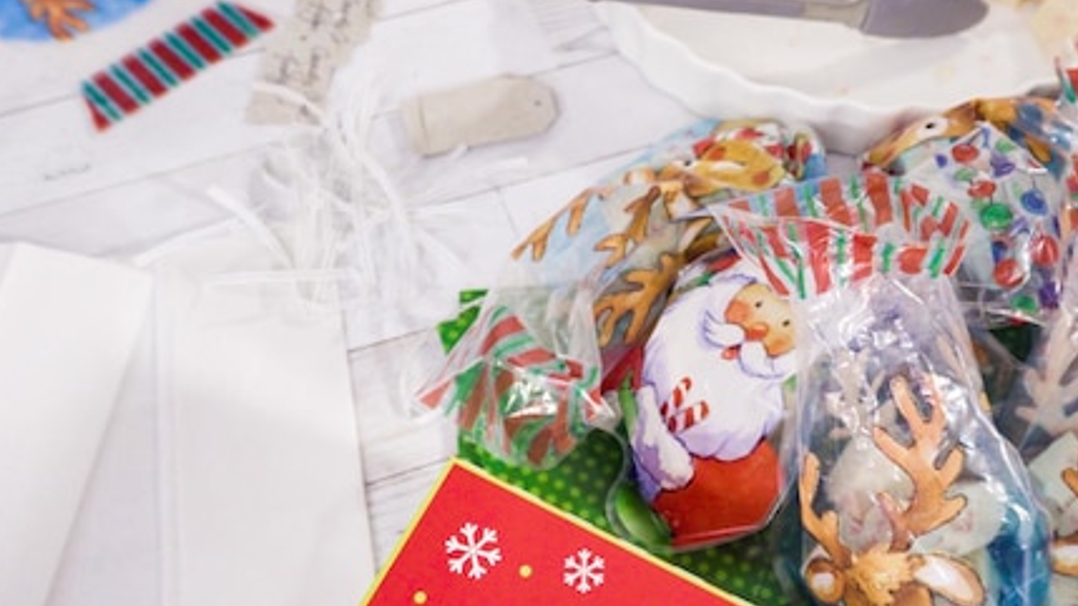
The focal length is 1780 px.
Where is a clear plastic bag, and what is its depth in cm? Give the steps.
Position in the image: (599, 287)
Opposite edges: (463, 433), (760, 121)
Size in pixels = √((760 - 463)² + (433 - 121)²) = 431 px
Actual size ≈ 18.5 cm
Distance = focal length × actual size / size in pixels = 1780 × 18.5 / 431 = 76.4 cm
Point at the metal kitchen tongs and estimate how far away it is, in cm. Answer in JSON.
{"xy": [762, 1], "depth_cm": 87.6}
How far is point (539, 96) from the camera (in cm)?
91.6
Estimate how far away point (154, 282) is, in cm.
84.5
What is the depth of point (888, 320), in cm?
73.0
